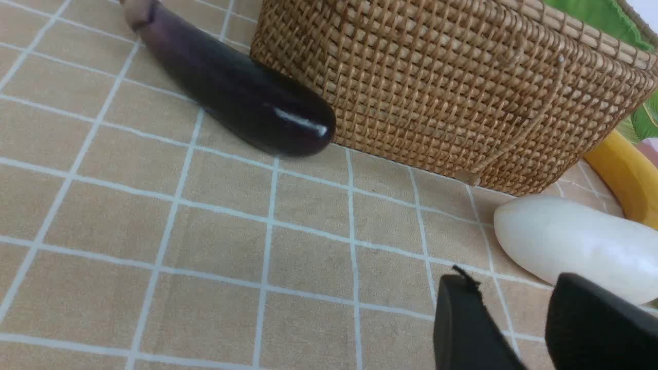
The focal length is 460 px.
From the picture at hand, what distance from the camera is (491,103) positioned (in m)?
0.283

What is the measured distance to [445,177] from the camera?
348 millimetres

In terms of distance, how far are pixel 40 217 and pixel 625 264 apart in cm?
31.8

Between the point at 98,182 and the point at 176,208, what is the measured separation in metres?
0.039

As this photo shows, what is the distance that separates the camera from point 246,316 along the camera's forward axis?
213mm

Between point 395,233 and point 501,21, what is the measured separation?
135 millimetres

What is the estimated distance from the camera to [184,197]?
0.243 meters

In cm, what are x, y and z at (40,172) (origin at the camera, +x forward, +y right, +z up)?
(21.9, -13.7, 0.9)

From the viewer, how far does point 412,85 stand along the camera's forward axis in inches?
10.91

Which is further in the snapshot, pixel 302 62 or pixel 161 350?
pixel 302 62

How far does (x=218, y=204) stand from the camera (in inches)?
9.83

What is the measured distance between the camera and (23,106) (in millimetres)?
240

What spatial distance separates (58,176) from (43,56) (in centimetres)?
9.3

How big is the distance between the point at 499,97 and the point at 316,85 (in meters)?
0.111

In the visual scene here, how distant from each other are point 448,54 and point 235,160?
0.447ft

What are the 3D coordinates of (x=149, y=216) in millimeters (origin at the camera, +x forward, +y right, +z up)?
(227, -89, -12)

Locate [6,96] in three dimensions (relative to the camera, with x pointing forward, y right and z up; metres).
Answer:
(0.240, -0.168, 0.049)

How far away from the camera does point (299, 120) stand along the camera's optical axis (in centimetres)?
27.7

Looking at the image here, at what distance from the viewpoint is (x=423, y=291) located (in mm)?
269

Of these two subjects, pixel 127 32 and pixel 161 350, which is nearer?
pixel 161 350
